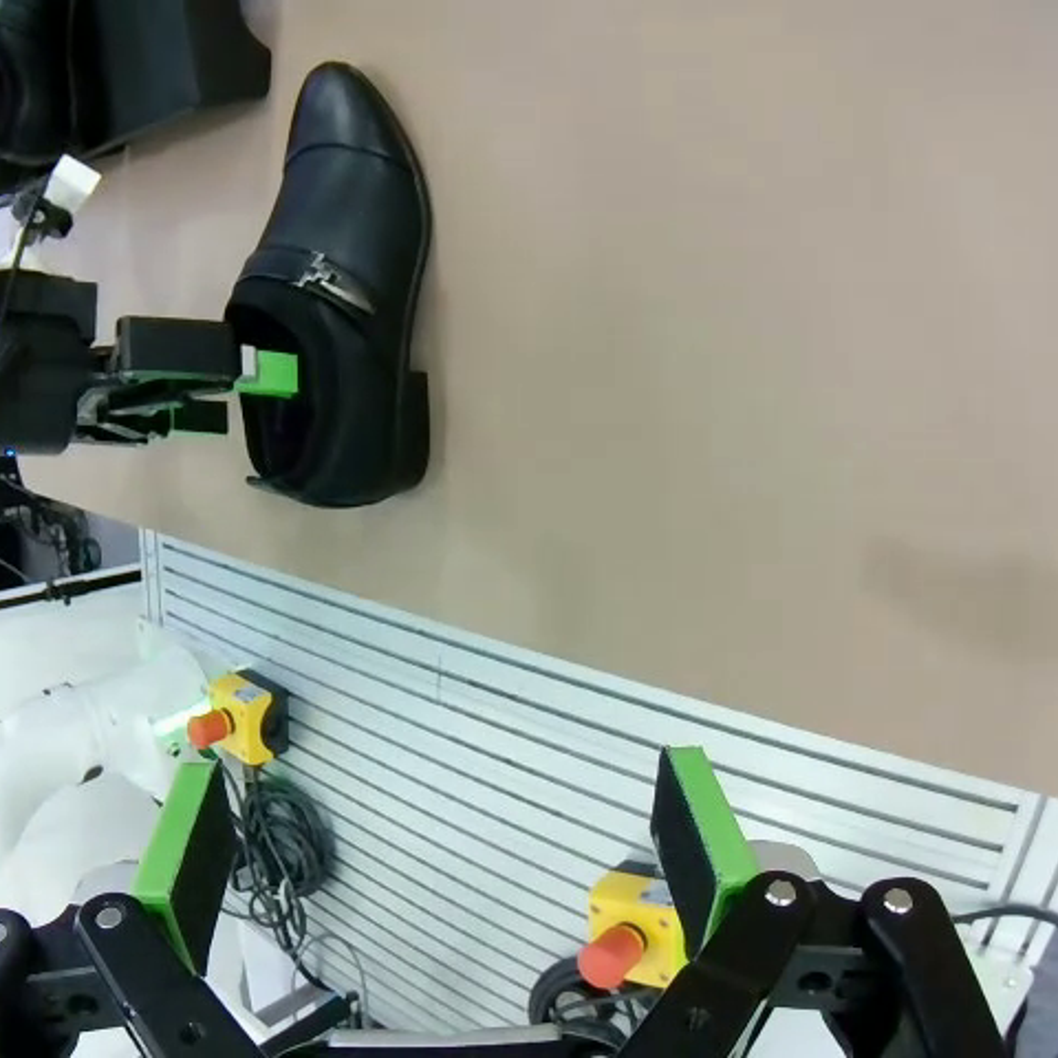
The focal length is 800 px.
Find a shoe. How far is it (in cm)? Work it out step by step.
Location: (331, 265)
Edges: (237, 283), (420, 287)
Span in pixels = sqrt((420 - 237)**2 + (287 - 283)**2) = 183 px
True span ~ 10.1 cm
Distance from the camera = focal length * true span / span in pixels = 800 * 10.1 / 183 = 44.2 cm
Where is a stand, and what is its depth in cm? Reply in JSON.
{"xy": [155, 54], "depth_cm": 47.6}
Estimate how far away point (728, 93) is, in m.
0.311
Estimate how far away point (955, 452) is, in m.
0.281
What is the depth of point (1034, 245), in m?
0.239
